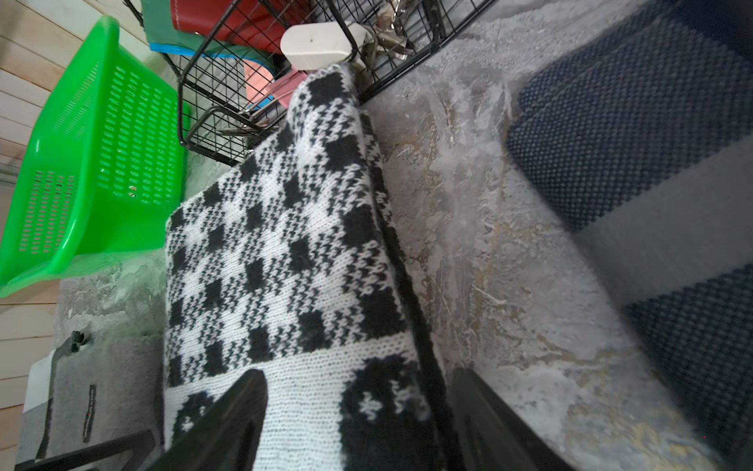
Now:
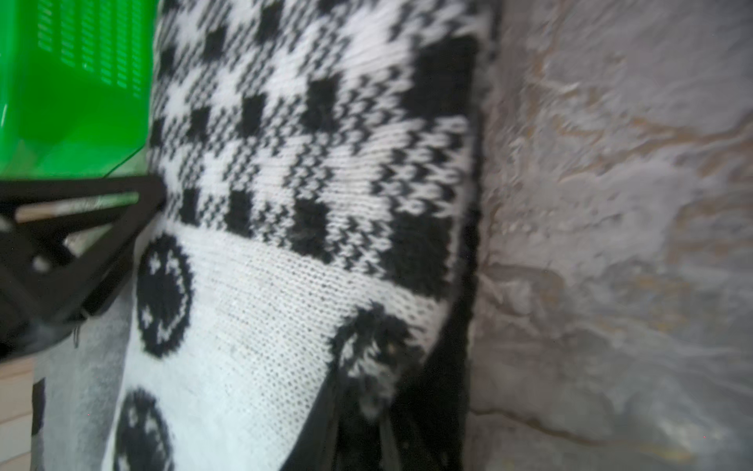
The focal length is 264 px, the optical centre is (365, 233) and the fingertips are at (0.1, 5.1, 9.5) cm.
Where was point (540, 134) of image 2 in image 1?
[483, 329]
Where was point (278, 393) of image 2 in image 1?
out of view
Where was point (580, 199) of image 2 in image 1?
[510, 384]
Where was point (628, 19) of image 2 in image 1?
[532, 267]
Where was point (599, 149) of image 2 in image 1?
[520, 351]
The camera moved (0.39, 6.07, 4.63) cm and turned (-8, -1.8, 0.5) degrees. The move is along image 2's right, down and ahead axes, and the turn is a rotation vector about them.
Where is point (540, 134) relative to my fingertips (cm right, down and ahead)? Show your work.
In image 1: (483, 329)
Lens distortion: small, but non-square pixels can throw off triangulation
Depth ≈ 9.6 cm
Right of the camera ≈ 6.4 cm
Down from the camera ≈ -3.4 cm
Offset = (right, down, depth) - fingertips = (6.4, -3.4, 9.6) - (0.1, 5.1, 9.5) = (6.3, -8.5, 0.1) cm
Between the fingers? no
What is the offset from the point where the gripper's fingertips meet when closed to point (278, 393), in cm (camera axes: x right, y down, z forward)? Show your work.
In image 1: out of view, so can't triangulate
Depth ≈ 9.9 cm
Right of the camera ≈ -3.3 cm
Down from the camera ≈ 5.6 cm
Offset = (right, down, depth) - fingertips = (-3.3, 5.6, 9.9) - (0.1, 5.1, 9.5) = (-3.4, 0.5, 0.4) cm
Between the fingers? maybe
